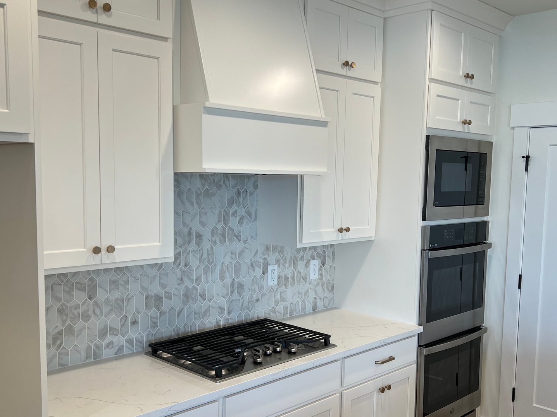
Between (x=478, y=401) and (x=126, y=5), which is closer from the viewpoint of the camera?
(x=126, y=5)

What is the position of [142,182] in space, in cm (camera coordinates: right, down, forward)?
(-52, -10, 216)

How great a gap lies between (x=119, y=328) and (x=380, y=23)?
213 centimetres

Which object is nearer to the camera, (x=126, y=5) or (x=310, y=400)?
(x=126, y=5)

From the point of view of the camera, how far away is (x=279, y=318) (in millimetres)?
3154

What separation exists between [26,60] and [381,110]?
6.99 feet

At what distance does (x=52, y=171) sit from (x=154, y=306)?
2.90 feet

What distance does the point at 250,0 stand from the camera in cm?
246

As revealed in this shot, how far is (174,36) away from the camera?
7.41ft

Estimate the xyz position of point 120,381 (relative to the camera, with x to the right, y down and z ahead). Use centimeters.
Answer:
(-61, 67, 214)

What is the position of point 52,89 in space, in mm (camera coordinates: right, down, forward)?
(-753, -395, 1901)

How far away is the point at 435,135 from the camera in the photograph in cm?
310

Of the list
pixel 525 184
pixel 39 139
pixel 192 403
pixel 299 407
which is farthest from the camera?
pixel 525 184

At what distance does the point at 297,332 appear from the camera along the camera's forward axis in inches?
110

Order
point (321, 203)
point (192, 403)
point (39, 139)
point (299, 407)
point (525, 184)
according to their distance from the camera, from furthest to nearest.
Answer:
point (525, 184)
point (321, 203)
point (299, 407)
point (192, 403)
point (39, 139)

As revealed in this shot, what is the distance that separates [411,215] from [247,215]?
0.91m

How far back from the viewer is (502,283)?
3.60 meters

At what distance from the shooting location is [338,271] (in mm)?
3501

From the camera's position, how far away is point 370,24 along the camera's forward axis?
3.11 metres

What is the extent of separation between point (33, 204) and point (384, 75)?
2204 millimetres

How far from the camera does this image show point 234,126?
223cm

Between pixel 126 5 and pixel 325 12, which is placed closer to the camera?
pixel 126 5

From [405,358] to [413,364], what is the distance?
0.29 ft
